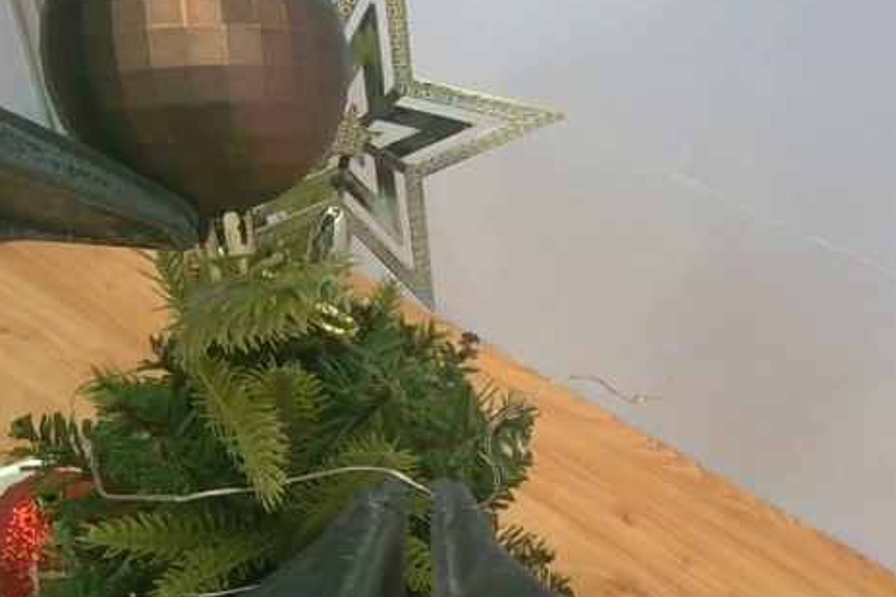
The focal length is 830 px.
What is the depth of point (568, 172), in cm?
61.4
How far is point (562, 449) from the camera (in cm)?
69.8
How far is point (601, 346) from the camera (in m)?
0.693
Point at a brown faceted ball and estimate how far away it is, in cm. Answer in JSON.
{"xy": [192, 28], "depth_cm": 11.7}
